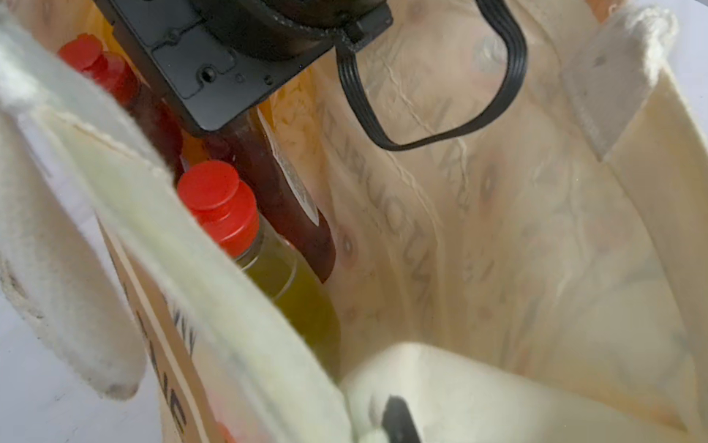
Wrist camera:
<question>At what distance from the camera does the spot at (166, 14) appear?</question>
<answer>14.9 centimeters</answer>
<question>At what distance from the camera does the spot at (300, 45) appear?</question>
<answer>14.6 centimeters</answer>
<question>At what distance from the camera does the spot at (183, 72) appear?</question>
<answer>15.1 centimeters</answer>
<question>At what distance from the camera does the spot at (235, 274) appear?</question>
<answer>8.1 centimeters</answer>
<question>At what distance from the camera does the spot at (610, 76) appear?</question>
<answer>12.5 centimeters</answer>
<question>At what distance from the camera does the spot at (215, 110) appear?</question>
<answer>15.5 centimeters</answer>
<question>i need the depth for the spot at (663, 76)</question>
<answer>11.5 centimeters</answer>
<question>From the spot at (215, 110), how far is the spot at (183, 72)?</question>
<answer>1.4 centimeters</answer>
